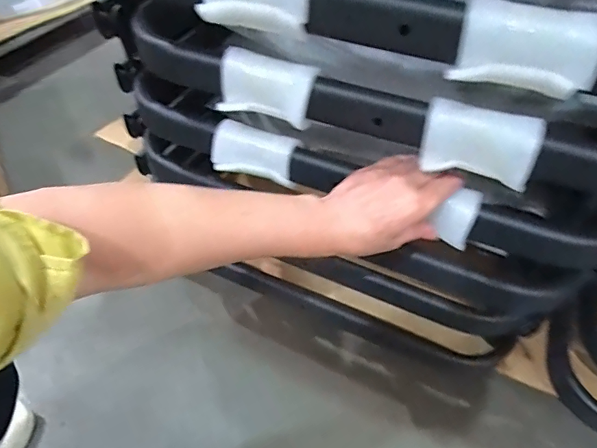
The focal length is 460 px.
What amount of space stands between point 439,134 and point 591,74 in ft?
0.342

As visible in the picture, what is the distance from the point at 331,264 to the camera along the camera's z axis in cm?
55.1

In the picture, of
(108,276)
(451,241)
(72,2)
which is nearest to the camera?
(108,276)

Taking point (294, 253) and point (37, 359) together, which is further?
point (37, 359)

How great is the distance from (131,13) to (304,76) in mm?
221

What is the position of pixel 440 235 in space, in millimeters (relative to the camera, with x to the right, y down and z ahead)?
(126, 10, 405)

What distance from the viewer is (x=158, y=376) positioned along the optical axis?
70.9 centimetres

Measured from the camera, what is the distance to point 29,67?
1281 millimetres

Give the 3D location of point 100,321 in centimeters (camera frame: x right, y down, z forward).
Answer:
(-31.5, 15.5, 72.6)

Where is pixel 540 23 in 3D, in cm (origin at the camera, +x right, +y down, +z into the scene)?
(14.6, -12.1, 27.5)

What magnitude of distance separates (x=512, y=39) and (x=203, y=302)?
62.7cm

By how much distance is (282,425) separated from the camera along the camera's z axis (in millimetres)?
669

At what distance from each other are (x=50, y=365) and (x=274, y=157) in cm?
49.7

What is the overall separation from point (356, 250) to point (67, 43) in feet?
4.241

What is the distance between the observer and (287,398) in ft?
2.279

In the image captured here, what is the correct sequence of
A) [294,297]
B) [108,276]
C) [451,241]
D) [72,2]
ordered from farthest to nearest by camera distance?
[72,2] > [294,297] > [451,241] > [108,276]

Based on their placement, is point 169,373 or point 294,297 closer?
point 294,297

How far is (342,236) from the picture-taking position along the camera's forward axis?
34.8 centimetres

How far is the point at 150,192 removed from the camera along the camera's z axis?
30.1 cm

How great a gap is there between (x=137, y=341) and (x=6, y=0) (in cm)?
102.7

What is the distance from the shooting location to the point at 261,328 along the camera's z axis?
30.11 inches

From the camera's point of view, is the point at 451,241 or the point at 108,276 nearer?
the point at 108,276

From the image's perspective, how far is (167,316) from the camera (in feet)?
2.483
